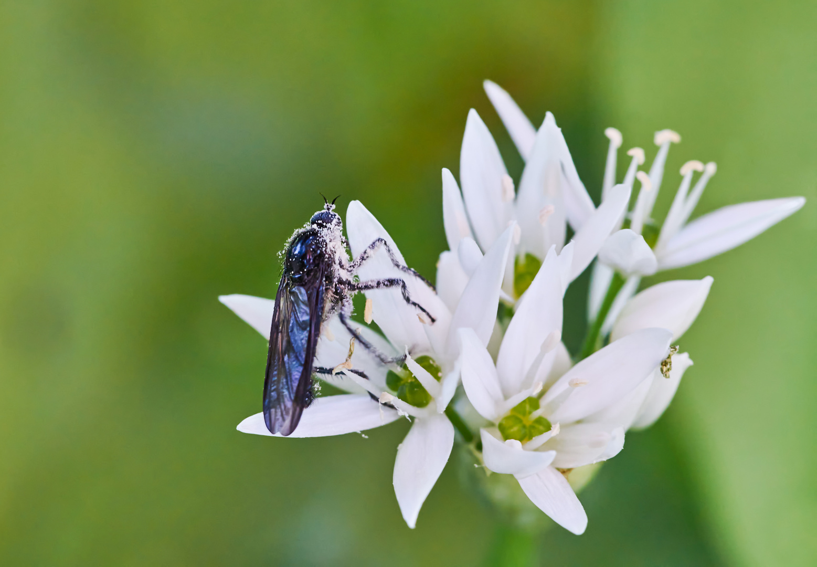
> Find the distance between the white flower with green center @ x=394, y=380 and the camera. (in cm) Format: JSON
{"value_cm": 5.0}
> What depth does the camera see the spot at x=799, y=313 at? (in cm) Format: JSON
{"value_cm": 5.6}
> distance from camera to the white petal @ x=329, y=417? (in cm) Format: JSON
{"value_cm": 4.7}
